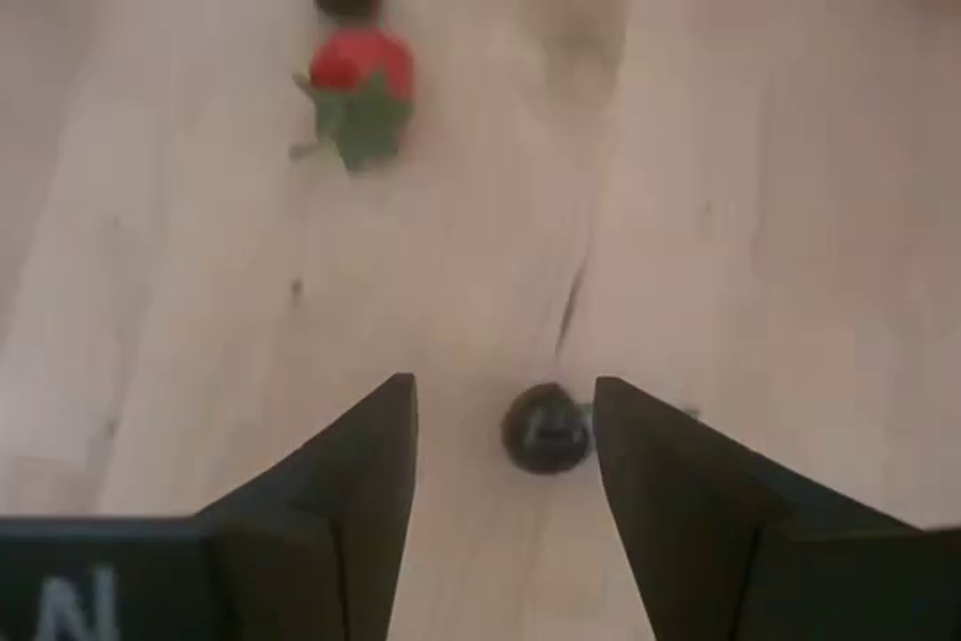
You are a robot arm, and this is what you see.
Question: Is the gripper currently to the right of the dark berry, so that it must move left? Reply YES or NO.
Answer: NO

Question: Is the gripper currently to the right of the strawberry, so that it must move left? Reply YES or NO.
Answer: YES

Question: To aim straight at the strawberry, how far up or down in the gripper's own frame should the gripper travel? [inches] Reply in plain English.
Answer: A correction of 2.5 inches up.

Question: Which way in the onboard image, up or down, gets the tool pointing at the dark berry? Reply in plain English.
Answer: I'd say down.

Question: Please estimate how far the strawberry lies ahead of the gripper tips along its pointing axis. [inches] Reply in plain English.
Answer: That'd be 3.6 inches.

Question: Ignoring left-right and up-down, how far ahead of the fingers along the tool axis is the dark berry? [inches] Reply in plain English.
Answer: The dark berry is 1.5 inches ahead.

